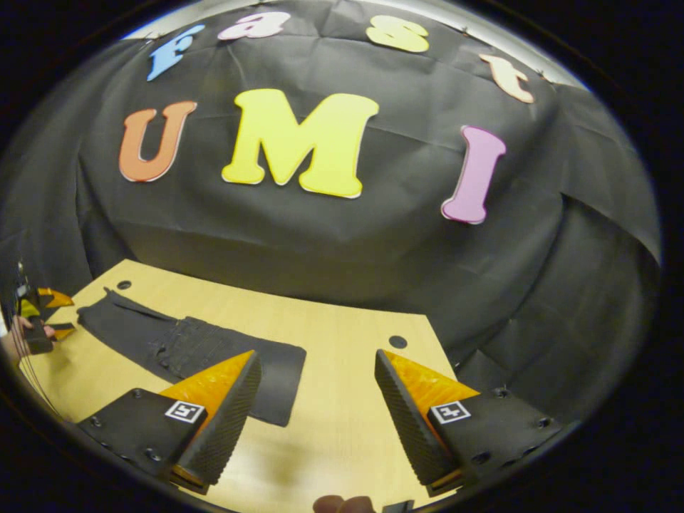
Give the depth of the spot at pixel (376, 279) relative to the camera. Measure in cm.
Approximately 66.7 cm.
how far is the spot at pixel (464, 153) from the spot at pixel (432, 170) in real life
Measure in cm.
Straight line: 12.1 cm.
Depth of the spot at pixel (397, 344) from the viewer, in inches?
Close to 22.6 in.
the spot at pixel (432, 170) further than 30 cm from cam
yes
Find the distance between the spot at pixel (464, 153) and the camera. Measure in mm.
The depth is 489 mm.
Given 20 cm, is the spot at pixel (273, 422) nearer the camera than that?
no
